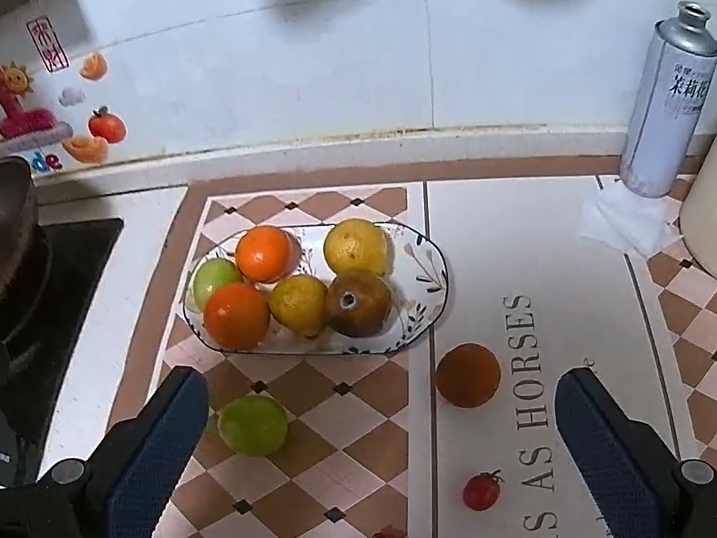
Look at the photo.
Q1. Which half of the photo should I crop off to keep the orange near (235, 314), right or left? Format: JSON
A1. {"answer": "right"}

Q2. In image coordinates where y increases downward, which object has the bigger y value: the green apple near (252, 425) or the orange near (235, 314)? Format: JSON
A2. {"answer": "the green apple"}

